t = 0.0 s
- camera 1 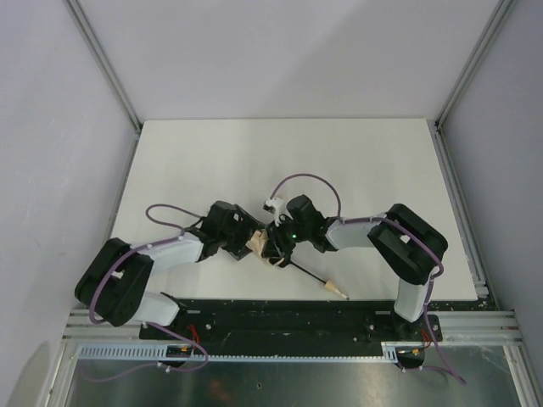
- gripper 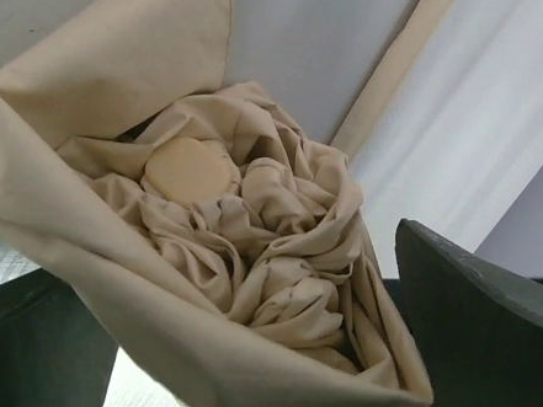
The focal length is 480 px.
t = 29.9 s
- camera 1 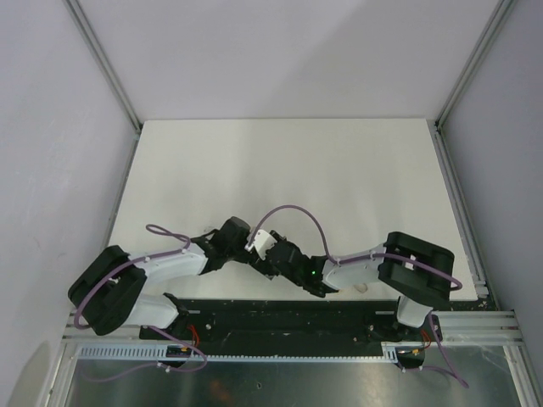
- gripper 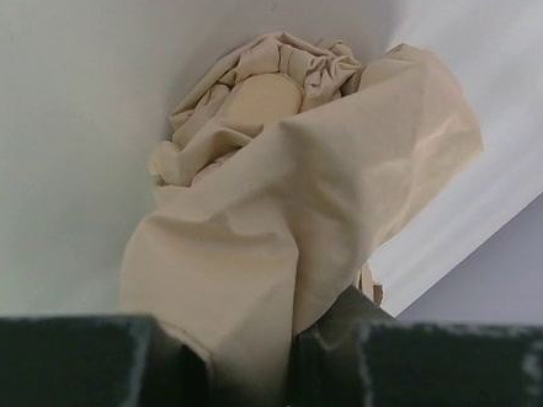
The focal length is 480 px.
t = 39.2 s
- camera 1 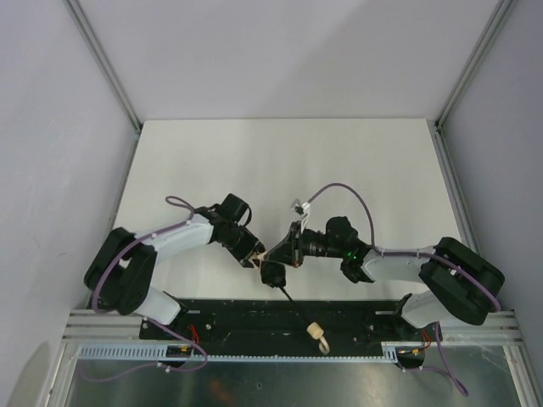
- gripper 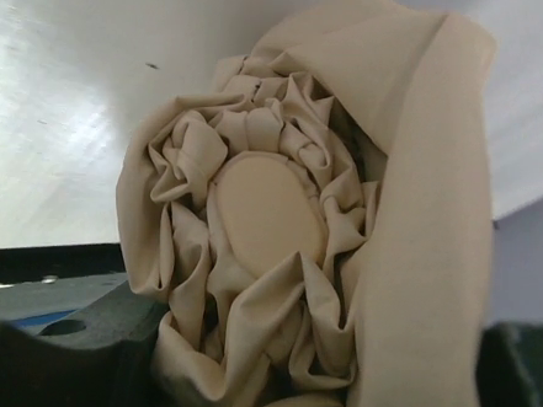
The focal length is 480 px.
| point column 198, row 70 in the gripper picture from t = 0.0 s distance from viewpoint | 12.2 cm. |
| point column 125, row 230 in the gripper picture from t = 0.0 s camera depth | 8.8 cm. |
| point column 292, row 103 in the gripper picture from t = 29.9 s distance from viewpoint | 10.5 cm. |
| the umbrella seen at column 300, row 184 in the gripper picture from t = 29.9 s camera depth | 8.3 cm. |
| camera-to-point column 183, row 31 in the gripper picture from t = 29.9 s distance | 9.9 cm. |
